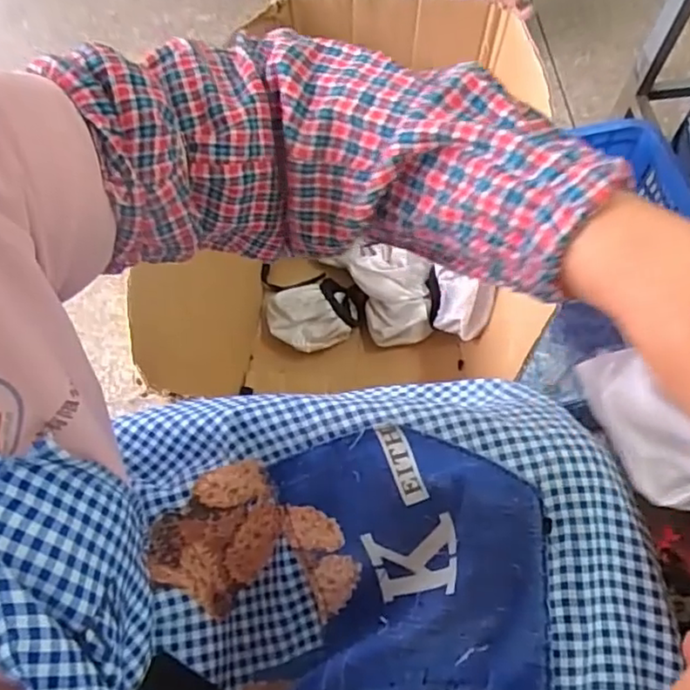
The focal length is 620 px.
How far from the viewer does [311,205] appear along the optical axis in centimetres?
30.6

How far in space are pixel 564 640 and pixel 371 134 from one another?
1.000 feet

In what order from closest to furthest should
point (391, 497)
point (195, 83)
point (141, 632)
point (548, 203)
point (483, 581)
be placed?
point (548, 203), point (195, 83), point (141, 632), point (483, 581), point (391, 497)

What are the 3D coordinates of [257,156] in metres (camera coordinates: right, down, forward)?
(-0.042, -0.091, 0.297)

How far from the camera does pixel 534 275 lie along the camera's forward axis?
0.796 feet

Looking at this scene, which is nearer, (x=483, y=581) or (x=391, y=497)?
(x=483, y=581)

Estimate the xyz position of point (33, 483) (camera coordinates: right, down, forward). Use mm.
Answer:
(-128, 57, 253)

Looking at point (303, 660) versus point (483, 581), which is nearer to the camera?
point (483, 581)

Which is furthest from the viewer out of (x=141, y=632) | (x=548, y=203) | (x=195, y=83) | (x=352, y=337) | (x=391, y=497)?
(x=352, y=337)

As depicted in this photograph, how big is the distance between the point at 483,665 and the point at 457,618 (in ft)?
0.13

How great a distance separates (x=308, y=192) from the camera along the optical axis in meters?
0.30

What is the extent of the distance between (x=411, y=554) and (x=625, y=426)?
19.8 cm

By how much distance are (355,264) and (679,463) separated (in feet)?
1.95

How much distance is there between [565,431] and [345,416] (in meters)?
0.15

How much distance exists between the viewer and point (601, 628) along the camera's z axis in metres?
0.36

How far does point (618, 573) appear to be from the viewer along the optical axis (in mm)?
378

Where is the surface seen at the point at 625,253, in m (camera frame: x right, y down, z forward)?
(0.098, -0.032, 0.214)

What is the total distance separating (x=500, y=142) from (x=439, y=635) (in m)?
0.28

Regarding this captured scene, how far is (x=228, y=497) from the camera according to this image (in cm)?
40.9

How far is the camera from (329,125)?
0.949 feet

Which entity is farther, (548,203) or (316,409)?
(316,409)

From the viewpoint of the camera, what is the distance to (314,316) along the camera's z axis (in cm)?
82.0

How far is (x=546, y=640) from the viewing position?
36.1cm
